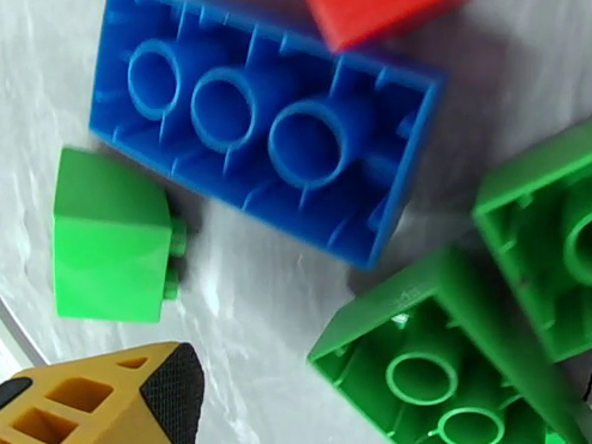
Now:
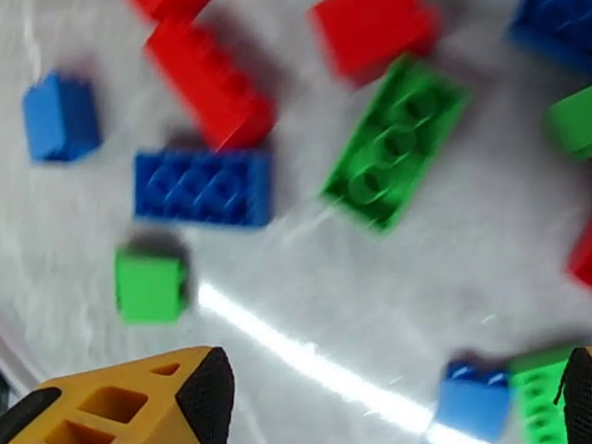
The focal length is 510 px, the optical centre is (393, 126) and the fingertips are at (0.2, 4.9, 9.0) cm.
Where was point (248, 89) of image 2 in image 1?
out of view
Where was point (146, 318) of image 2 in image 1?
[112, 318]
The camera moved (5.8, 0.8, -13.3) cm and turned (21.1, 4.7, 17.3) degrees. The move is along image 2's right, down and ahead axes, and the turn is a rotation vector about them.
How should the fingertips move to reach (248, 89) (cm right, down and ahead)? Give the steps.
Same point in image 1: out of view, so can't triangulate
Estimated depth ≈ 20.7 cm
Right of the camera ≈ -6.1 cm
Down from the camera ≈ -1.6 cm
Offset = (right, down, depth) − fingertips = (-6.1, -1.6, 20.7) − (0.2, 4.9, 9.0) = (-6.3, -6.5, 11.7) cm
Would closing now pinch that exact spot? no
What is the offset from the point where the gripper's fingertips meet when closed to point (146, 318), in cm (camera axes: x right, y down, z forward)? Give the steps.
Same point in image 1: (112, 318)
Lens distortion: small
With the camera's turn undone = (112, 318) rotated by (-21.1, -4.7, -17.3) degrees = (89, 723)
Parallax in y = 723 − 318 = 405 px
Pixels from centre = 723 − 126 = 597 px
Depth = (focal length × move down − pixels from centre × move ahead) / parallax = (510 × 0.8 − 597 × (-13.3)) / 405 = (408 − (-7940.1)) / 405 = 8348.1 / 405 = 20.6 cm
Right of the camera ≈ -11.7 cm
Down from the camera ≈ 9.1 cm
Offset = (right, down, depth) − fingertips = (-11.7, 9.1, 20.6) − (0.2, 4.9, 9.0) = (-11.9, 4.2, 11.6) cm
Would closing now pinch that exact spot? no
